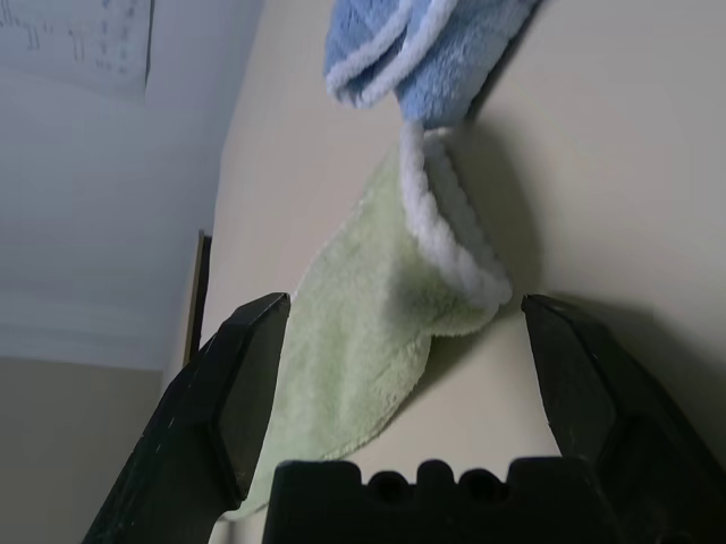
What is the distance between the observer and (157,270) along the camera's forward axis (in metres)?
1.868

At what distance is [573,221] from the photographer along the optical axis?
127mm

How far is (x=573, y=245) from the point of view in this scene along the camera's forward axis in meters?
0.125

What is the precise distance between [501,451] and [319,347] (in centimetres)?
12.4

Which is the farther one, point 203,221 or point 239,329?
point 203,221

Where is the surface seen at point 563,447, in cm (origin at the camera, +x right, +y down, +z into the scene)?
(4.5, 3.8, 9.7)

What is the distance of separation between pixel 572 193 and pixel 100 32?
142.2cm

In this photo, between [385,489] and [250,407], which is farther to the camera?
[250,407]

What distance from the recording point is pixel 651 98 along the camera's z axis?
0.366ft

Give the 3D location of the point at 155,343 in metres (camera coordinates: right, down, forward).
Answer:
(-1.004, 0.352, 2.235)

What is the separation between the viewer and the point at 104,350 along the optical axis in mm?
2241

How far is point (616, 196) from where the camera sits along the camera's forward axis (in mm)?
116

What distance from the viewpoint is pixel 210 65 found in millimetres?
1254

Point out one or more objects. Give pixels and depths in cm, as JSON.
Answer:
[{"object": "blue cloth", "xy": [431, 51], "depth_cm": 16.3}]

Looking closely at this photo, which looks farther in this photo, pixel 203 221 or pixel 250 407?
pixel 203 221

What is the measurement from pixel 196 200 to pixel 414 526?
1.691m

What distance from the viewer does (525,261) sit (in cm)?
14.1

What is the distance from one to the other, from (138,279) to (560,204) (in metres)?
2.022
